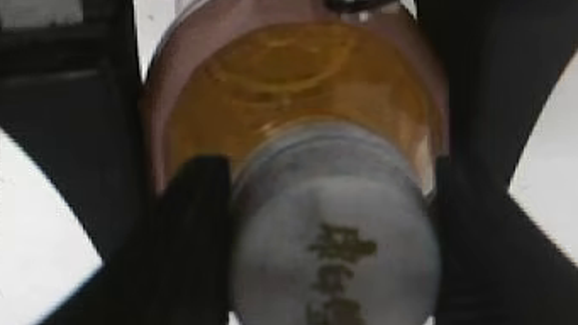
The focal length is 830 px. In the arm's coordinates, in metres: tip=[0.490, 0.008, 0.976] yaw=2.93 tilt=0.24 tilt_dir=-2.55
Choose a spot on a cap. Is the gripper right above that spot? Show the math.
Cap: pixel (336, 259)
Where the gripper would land: (336, 224)
Error right in the image ≈ -0.004 m
Error up in the image ≈ 0.003 m
Image right, in the arm's axes = (cos(yaw), sin(yaw)) = (cos(2.93), sin(2.93)) = (-0.978, 0.210)
Image up, in the arm's axes = (-sin(yaw), cos(yaw)) = (-0.210, -0.978)
Move = error right × image right + error up × image up = -0.004 × (-0.978, 0.210) + 0.003 × (-0.210, -0.978) = (0.003, -0.004) m
Target = tip + move = (0.490, 0.008) + (0.003, -0.004) = (0.493, 0.004) m
Distance to move = √(0.003² + (-0.004)²) = 0.005 m
Lined up (within 0.02 m)? 0.005 < 0.02, so yes
